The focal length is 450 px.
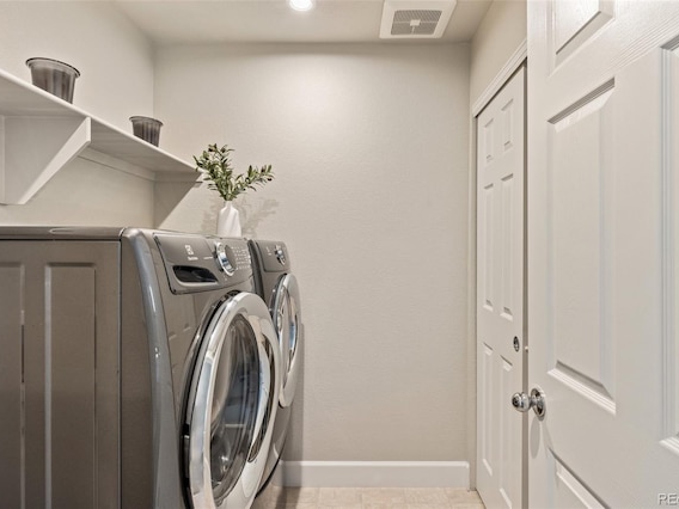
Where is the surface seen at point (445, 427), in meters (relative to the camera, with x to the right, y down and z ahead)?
(0.57, 0.93, 2.42)

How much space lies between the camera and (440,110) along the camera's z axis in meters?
2.41

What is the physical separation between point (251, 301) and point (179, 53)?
1.83m

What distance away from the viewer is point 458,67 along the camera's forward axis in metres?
2.40

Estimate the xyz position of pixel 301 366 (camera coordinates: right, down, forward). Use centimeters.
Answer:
(-20, 61, 245)

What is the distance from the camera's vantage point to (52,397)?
0.91 meters

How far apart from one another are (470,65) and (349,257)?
121 cm

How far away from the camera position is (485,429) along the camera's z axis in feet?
7.17

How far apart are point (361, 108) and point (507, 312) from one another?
131 cm

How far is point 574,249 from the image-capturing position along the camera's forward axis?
0.84 metres

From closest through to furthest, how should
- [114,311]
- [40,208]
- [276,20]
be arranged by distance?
[114,311] → [40,208] → [276,20]

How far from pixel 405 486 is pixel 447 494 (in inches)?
8.7

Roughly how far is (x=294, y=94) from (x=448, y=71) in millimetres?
836

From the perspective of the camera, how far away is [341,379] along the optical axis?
2448 millimetres

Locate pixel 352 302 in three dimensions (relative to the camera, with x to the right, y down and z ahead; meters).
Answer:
(0.07, 0.26, 2.44)

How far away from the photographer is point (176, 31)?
231 cm

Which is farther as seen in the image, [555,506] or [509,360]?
[509,360]

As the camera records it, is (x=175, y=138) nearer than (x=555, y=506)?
No

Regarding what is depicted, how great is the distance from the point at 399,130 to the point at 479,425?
159 cm

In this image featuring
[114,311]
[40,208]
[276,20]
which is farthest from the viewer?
[276,20]

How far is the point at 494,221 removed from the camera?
2.04 m

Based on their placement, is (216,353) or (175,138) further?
(175,138)

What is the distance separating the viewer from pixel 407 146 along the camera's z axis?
2.42m
